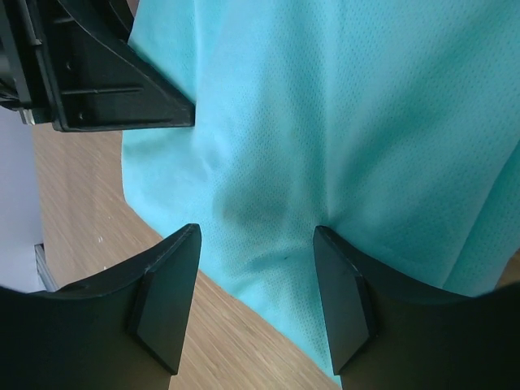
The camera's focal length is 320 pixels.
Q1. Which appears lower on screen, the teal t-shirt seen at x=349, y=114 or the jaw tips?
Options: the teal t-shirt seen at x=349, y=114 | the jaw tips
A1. the jaw tips

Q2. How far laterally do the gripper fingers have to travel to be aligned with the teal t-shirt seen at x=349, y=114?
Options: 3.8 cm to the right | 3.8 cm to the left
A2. 3.8 cm to the right

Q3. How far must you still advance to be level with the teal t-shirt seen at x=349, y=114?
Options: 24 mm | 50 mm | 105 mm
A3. 24 mm

